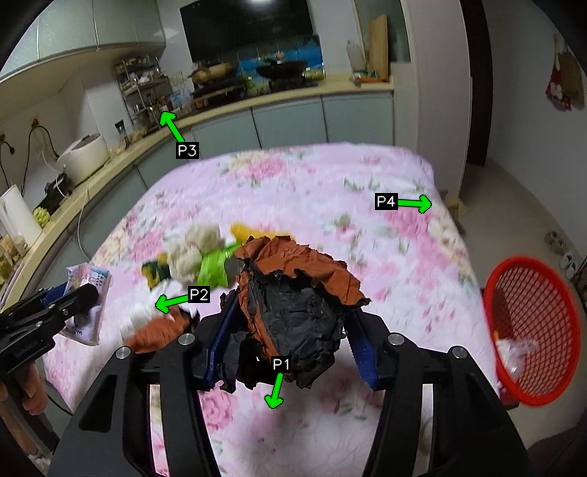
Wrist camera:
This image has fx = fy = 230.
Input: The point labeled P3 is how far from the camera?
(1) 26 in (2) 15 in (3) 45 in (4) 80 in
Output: 3
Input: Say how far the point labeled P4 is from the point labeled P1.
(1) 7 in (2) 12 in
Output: 2
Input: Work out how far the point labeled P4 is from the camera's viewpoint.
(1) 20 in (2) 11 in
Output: 2
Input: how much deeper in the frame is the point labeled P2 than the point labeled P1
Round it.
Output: 3 in
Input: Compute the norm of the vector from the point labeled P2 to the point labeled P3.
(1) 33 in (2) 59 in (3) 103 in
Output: 2
